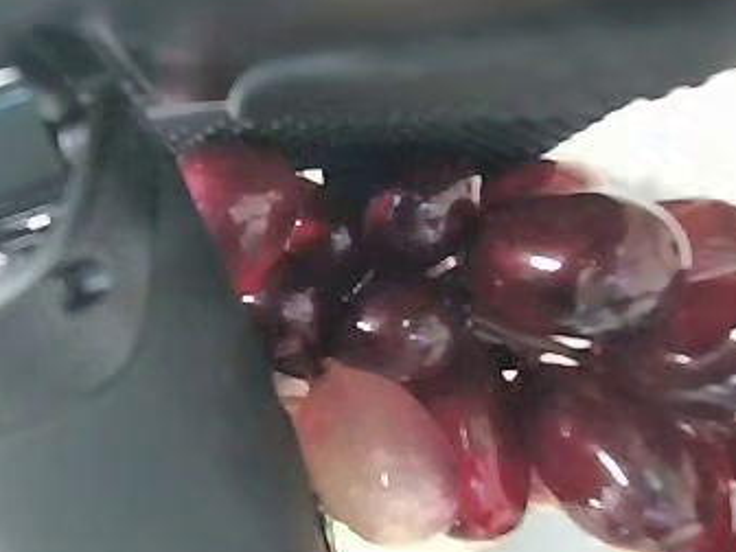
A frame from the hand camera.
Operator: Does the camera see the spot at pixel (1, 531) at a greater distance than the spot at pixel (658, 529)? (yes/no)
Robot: no
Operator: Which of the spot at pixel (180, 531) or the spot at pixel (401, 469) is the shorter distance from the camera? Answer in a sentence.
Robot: Looking at the spot at pixel (180, 531) and the spot at pixel (401, 469), the camera sits closer to the spot at pixel (180, 531).
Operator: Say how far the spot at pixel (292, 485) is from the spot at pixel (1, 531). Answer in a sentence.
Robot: Taking depth into account, the spot at pixel (292, 485) and the spot at pixel (1, 531) are 2.9 cm apart.
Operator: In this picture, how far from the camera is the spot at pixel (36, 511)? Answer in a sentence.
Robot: In this image, the depth of the spot at pixel (36, 511) is roughly 5.4 cm.
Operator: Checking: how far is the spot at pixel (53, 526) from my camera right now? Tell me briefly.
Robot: The depth of the spot at pixel (53, 526) is 5.5 cm.
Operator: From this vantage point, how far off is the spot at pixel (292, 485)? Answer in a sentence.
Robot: The z-distance from the camera to the spot at pixel (292, 485) is 6.8 cm.
